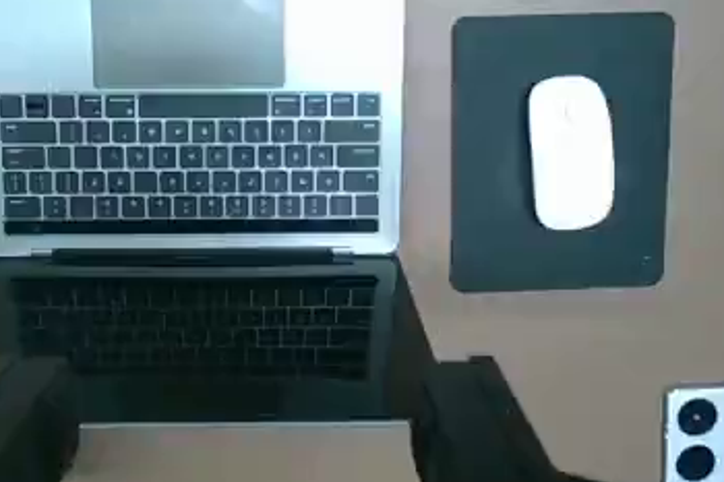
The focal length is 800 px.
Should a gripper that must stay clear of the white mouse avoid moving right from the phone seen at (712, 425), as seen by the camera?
no
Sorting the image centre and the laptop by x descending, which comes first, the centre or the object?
the centre
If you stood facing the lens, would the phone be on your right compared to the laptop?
no
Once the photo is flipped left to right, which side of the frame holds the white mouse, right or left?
left
